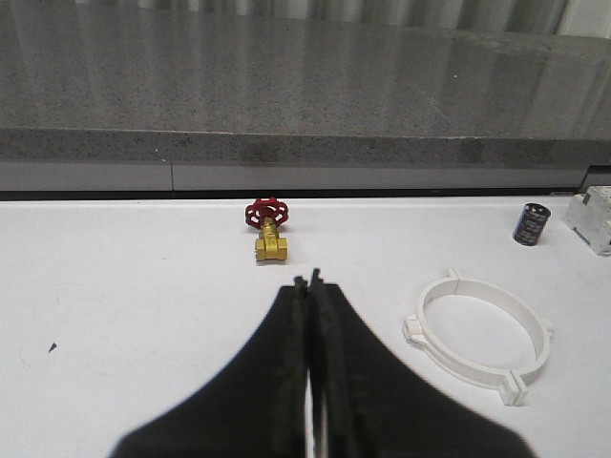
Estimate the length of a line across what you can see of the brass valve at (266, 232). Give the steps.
True size ~ 7.3 cm
Opposite edges: (266, 198), (266, 259)
Apparent size = 259 - 198 = 61 px
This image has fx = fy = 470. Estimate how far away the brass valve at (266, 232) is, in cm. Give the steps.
Distance = focal length * true size / apparent size = 470 * 7.3 / 61 = 56.2 cm
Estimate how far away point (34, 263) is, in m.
0.486
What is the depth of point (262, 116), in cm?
60.8
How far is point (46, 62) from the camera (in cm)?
70.7
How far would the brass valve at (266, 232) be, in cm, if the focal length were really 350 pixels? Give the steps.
Distance = focal length * true size / apparent size = 350 * 7.3 / 61 = 41.9 cm
